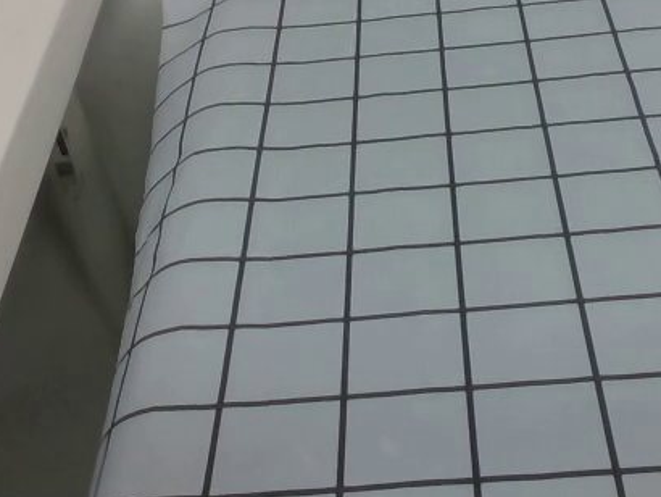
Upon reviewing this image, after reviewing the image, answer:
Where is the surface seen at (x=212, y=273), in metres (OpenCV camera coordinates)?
(-0.059, 0.012, 0.503)

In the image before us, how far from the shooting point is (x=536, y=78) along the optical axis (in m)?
0.585

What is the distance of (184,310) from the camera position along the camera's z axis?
1.596ft

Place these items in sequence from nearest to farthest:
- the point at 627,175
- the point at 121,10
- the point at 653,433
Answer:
1. the point at 653,433
2. the point at 627,175
3. the point at 121,10

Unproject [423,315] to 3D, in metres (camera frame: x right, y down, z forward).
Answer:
(0.043, 0.031, 0.459)

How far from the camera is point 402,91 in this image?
1.955 ft

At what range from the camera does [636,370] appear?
0.416m

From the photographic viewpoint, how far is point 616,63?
1.914 feet

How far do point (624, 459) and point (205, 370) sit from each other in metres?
0.188

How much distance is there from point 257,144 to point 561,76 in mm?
188

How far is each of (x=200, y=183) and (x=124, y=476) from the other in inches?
7.53

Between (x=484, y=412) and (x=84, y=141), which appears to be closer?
(x=484, y=412)

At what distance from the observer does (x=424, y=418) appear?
41.6cm

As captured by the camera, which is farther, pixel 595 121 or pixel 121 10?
pixel 121 10

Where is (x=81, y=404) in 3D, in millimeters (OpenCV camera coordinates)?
(-222, 139, 914)

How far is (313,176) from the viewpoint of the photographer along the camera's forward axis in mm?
549

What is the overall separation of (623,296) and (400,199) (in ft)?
0.434

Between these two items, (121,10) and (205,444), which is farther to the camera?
(121,10)

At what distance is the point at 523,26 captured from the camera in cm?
63.0

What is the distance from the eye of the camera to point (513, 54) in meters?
0.607

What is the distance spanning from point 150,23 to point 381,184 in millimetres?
364

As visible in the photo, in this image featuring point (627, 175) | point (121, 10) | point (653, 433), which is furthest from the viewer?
point (121, 10)

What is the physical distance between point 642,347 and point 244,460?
17.7 cm
